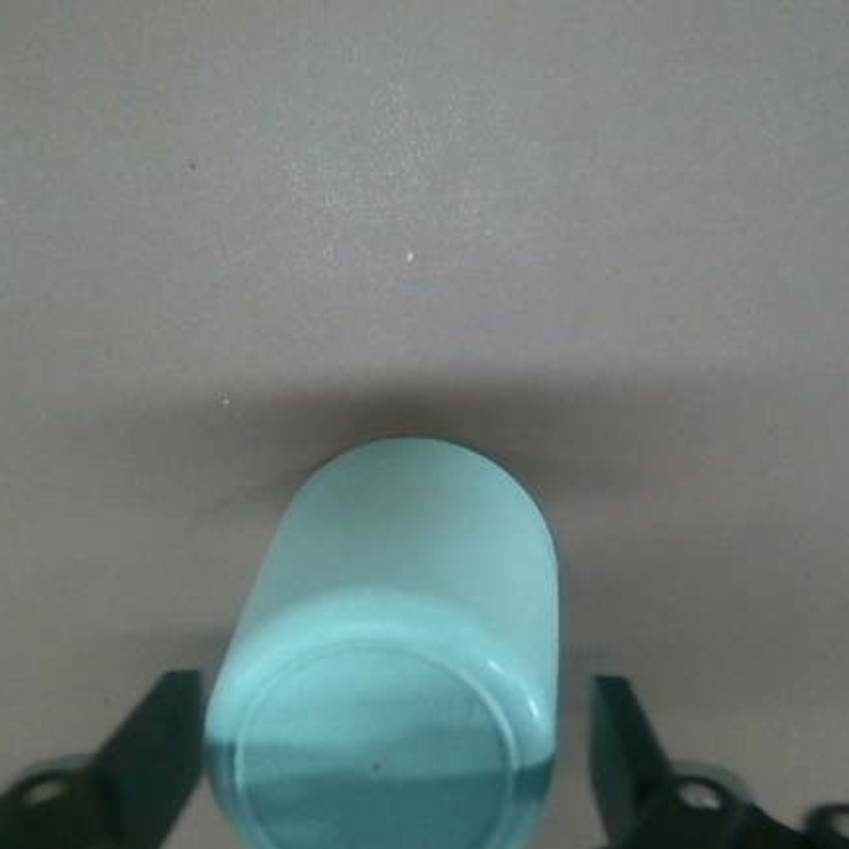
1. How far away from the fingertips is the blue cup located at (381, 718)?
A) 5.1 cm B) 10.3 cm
A)
